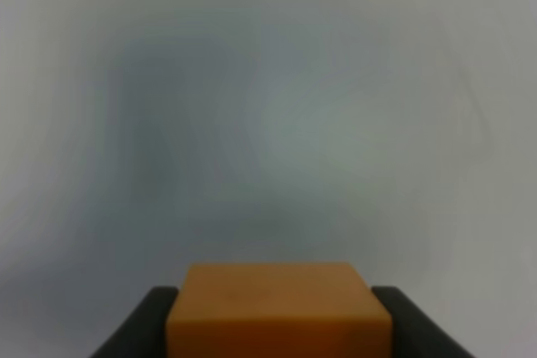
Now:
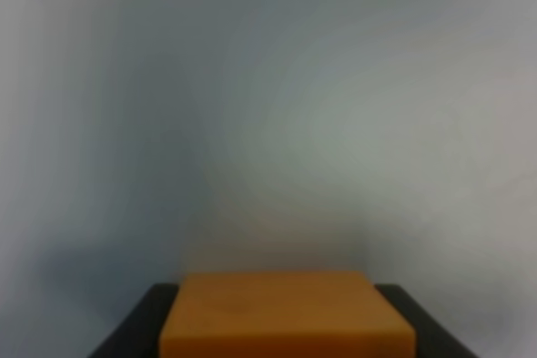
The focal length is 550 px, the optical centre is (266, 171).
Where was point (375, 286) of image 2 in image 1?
on the gripper
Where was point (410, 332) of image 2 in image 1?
on the gripper
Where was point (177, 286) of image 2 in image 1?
on the gripper
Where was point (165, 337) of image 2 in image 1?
on the gripper
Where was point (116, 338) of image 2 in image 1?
on the gripper
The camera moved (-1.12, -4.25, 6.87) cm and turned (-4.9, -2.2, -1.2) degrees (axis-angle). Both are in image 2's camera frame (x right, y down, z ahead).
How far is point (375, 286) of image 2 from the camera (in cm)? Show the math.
Same point in image 1: it moves with the camera, so can't triangulate
Depth ≈ 12.0 cm
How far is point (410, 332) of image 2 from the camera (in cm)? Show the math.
Same point in image 1: it moves with the camera, so can't triangulate
Depth ≈ 9.6 cm
